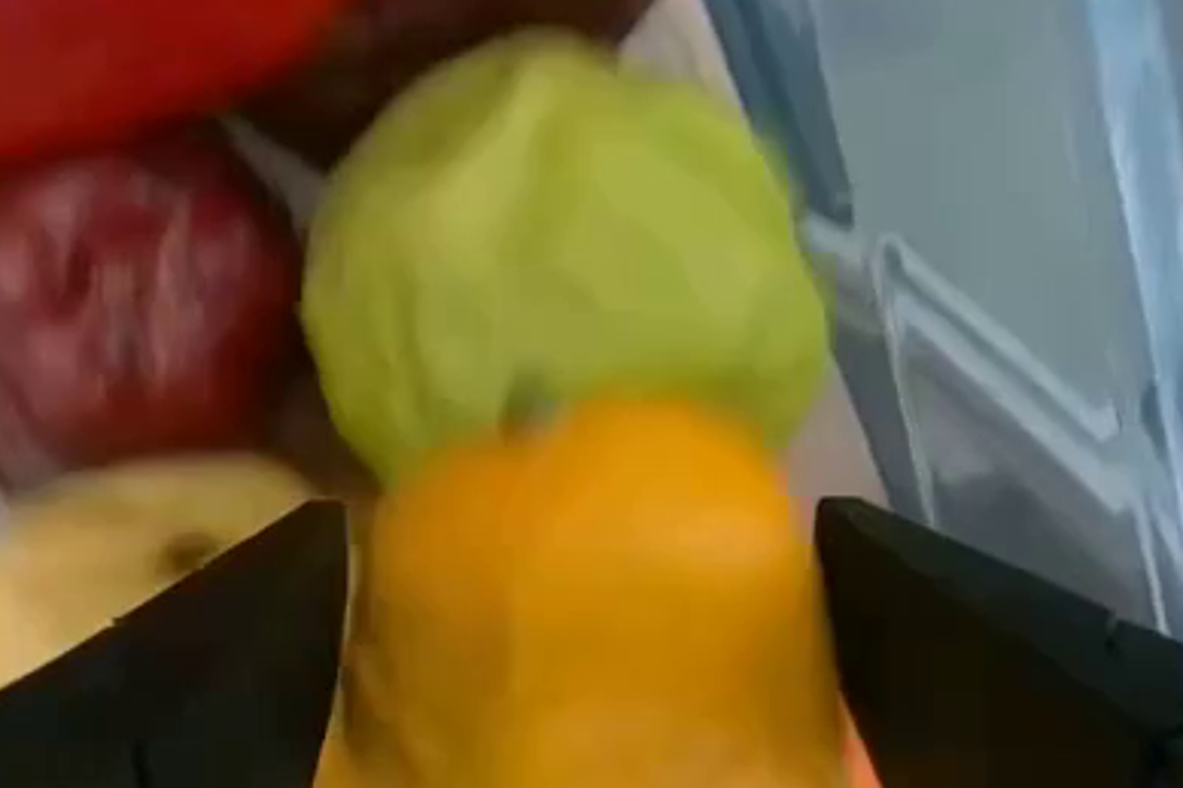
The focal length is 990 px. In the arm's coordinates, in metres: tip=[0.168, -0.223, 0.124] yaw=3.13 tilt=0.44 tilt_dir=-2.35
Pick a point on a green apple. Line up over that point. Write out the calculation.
Green apple: pixel (558, 241)
Going straight down, the gripper lands at: (594, 545)
Offset right in the picture: about -0.003 m
Offset up in the picture: about 0.034 m
Picture right, in the arm's axes = (cos(yaw), sin(yaw)) = (cos(3.13), sin(3.13)) = (-1.000, 0.012)
Picture up, in the arm's axes = (-sin(yaw), cos(yaw)) = (-0.012, -1.000)
Move = offset right * picture right + offset up * picture up = -0.003 * (-1.000, 0.012) + 0.034 * (-0.012, -1.000) = (0.003, -0.034) m
New position = tip + move = (0.168, -0.223) + (0.003, -0.034) = (0.171, -0.257) m
Length of the move = sqrt(0.003^2 + (-0.034)^2) = 0.034 m
Lined up already (within 0.02 m)? 0.034 >= 0.02, so no
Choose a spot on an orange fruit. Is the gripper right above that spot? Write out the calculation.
Orange fruit: pixel (570, 652)
Going straight down, the gripper lands at: (594, 545)
Offset right in the picture: about -0.012 m
Offset up in the picture: about -0.004 m
Picture right, in the arm's axes = (cos(yaw), sin(yaw)) = (cos(3.13), sin(3.13)) = (-1.000, 0.012)
Picture up, in the arm's axes = (-sin(yaw), cos(yaw)) = (-0.012, -1.000)
Move = offset right * picture right + offset up * picture up = -0.012 * (-1.000, 0.012) + (-0.004) * (-0.012, -1.000) = (0.012, 0.004) m
New position = tip + move = (0.168, -0.223) + (0.012, 0.004) = (0.180, -0.219) m
Length of the move = sqrt(0.012^2 + 0.004^2) = 0.013 m
Lined up (within 0.02 m)? 0.013 < 0.02, so yes
